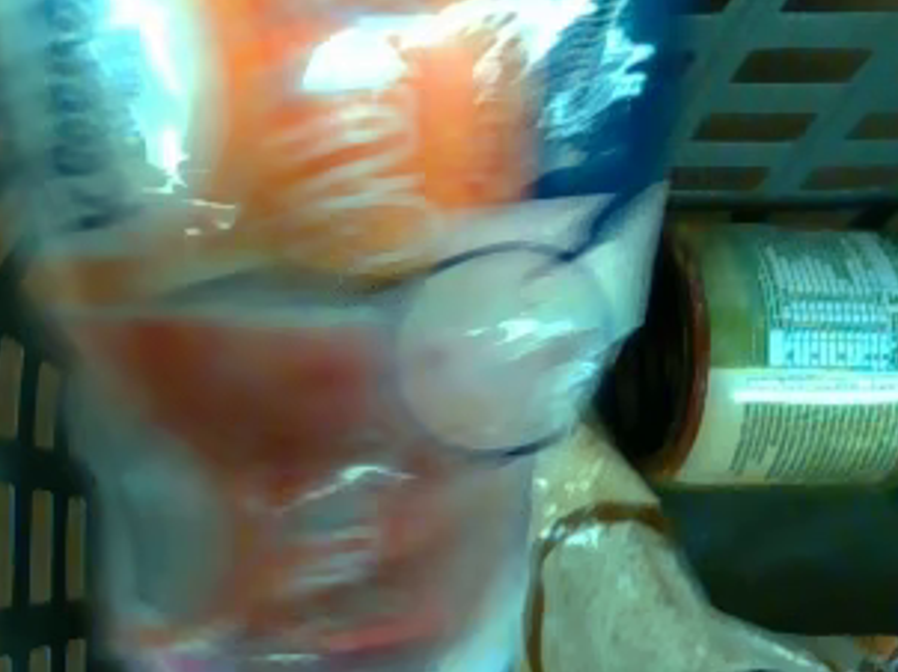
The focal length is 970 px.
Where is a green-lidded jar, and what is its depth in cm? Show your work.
Location: (848, 358)
Edges: (832, 485), (835, 232)
Apparent size = √((835 − 832)² + (485 − 232)²) = 253 px
Physical size ≈ 5.9 cm
Distance from the camera = focal length × physical size ÷ apparent size = 970 × 5.9 ÷ 253 = 22.6 cm
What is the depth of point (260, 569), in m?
0.123
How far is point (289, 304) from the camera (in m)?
0.107
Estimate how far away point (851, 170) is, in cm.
23.2
